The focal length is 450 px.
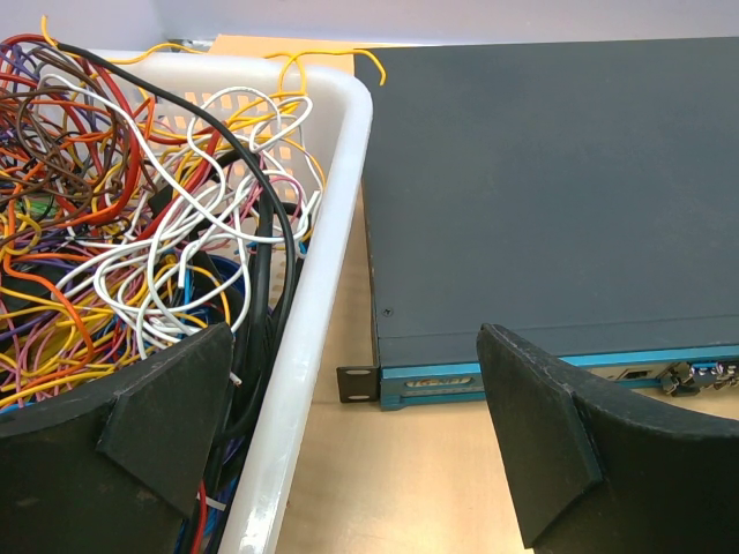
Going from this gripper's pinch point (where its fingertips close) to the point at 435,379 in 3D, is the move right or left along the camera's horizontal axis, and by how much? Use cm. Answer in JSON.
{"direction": "right", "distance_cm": 3.4}

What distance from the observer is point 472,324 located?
0.215 m

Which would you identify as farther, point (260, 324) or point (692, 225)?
point (692, 225)

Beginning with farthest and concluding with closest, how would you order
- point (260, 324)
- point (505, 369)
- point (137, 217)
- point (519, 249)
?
point (519, 249), point (137, 217), point (260, 324), point (505, 369)

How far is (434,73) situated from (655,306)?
22.9 centimetres

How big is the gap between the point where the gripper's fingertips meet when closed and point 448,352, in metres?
0.072

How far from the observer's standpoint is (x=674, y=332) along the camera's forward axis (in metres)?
0.212

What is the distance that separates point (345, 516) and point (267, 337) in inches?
4.10

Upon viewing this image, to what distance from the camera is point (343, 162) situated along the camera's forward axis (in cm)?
19.0

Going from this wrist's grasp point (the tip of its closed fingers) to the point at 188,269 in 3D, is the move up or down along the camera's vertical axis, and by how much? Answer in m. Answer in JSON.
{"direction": "up", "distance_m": 0.021}

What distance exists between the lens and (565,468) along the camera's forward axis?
8.7 cm

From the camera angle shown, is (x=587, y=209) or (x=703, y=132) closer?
(x=587, y=209)

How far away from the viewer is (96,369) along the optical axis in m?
0.168

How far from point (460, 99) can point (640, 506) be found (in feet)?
1.005

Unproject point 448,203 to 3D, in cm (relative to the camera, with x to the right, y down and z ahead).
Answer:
(4.4, -4.6, 26.2)

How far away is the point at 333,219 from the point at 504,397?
0.288ft

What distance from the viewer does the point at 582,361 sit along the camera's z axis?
20.5cm

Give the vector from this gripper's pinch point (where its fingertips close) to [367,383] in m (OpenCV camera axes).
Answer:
(0.003, 0.031, 0.066)

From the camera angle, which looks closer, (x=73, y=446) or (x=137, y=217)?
(x=73, y=446)

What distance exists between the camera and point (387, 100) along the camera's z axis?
0.321 meters

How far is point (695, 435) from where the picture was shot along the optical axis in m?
0.054

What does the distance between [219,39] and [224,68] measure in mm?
272

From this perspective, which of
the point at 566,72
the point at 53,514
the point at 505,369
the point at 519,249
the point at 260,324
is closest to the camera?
the point at 53,514

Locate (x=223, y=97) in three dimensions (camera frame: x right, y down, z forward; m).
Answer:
(-0.080, -0.099, 0.239)

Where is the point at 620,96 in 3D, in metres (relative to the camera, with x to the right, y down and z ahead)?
(0.179, -0.135, 0.323)

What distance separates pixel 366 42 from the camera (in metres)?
0.465

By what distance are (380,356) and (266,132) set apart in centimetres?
11.6
